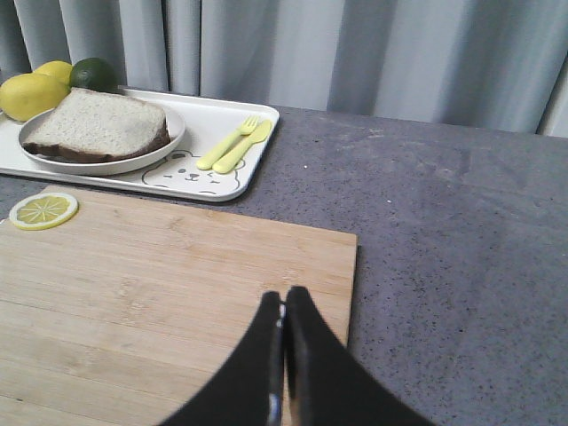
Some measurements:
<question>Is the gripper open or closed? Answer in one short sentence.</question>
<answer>The gripper is closed.</answer>
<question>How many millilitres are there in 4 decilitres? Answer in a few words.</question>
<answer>400 millilitres</answer>
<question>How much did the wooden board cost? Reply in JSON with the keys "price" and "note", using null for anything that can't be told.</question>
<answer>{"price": null, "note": "The price can't be told from the photo."}</answer>
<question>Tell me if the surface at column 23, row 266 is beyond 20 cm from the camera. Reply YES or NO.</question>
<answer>YES</answer>
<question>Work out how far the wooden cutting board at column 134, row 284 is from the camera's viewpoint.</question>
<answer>The wooden cutting board at column 134, row 284 sits about 35.0 cm away.</answer>
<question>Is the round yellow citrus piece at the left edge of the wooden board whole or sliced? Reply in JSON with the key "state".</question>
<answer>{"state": "sliced"}</answer>
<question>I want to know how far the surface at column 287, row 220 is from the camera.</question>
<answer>Estimated at 45.8 cm.</answer>
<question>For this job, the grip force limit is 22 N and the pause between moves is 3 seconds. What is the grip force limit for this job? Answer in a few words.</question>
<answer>22 N</answer>
